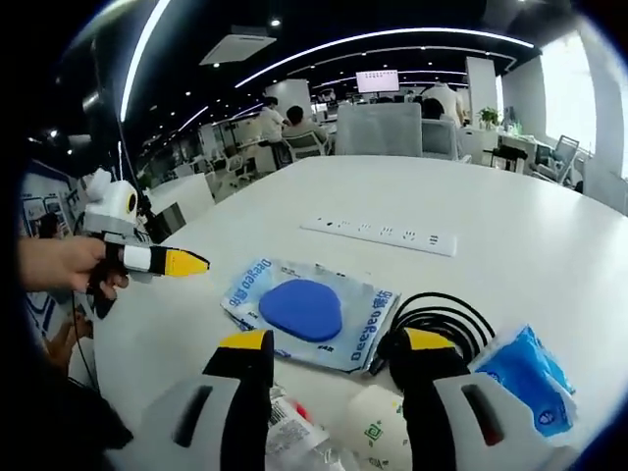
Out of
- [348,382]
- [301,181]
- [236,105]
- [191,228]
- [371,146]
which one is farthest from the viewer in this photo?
[236,105]

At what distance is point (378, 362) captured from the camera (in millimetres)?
175

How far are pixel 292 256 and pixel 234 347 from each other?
276mm

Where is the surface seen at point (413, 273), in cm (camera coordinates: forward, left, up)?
(27.8, -11.5, -4.7)

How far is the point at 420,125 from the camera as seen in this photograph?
2.718 ft

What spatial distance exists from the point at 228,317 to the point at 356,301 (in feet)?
0.600

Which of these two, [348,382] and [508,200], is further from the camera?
[508,200]

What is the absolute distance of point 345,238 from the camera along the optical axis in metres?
0.374

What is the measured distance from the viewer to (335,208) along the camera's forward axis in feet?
1.571

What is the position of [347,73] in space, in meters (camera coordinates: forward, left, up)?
(4.310, -0.410, 4.540)

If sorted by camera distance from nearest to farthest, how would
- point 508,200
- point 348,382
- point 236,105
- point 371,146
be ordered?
1. point 348,382
2. point 508,200
3. point 371,146
4. point 236,105

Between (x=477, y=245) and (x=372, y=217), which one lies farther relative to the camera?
(x=372, y=217)

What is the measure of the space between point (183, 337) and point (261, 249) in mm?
220

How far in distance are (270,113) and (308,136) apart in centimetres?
138.8

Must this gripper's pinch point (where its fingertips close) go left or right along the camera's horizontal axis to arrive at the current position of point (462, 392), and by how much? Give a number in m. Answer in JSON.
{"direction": "right", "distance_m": 0.033}

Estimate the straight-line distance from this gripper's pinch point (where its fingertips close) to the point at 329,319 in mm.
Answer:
100

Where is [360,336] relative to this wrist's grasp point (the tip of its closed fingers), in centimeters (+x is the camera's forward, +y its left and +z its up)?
(6.9, -1.7, -4.3)

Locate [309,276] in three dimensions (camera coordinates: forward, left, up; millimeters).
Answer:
(281, 31, -49)

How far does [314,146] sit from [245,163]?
8.211 feet

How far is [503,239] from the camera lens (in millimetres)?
291

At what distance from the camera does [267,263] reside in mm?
313

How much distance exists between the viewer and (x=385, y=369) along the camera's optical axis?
175mm

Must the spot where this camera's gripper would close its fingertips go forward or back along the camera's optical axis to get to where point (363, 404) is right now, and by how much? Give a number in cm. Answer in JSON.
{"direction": "back", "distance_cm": 2.1}

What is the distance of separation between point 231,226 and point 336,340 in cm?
43.0

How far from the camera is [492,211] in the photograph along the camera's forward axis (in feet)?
1.219

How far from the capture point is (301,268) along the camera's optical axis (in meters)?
0.293
